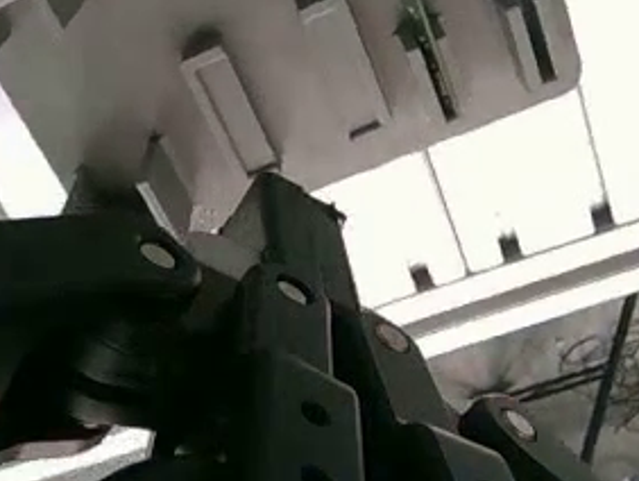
Q1. how far away is the point at (359, 373) from the camera in this shot
a) 0.123 metres
b) 0.062 metres
A1. a

Q2. Measure the point at (202, 332) to the point at (245, 73), straight line.
a) 0.141 metres
b) 0.244 metres
A2. b

Q3. Please report the distance between the lens and the point at (173, 441).
a) 0.210 metres
b) 0.394 metres
c) 0.112 metres
d) 0.060 metres
A3. c

Q4. What's the as-the-crow-flies distance from the point at (576, 66) to the point at (125, 302)?
a) 0.151 metres
b) 0.282 metres
A4. b

Q5. what is distance of the point at (288, 89) to the camera
a) 0.540 metres
b) 0.350 metres
A5. b

Q6. depth check: the point at (576, 66) beyond the point at (202, 332)?
a) No
b) Yes
A6. b

